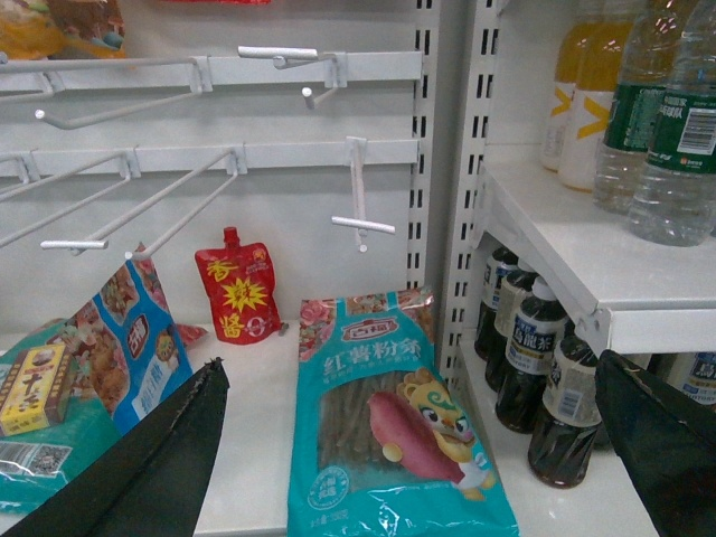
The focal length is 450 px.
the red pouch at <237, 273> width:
9 centimetres
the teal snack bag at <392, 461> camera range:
42 centimetres
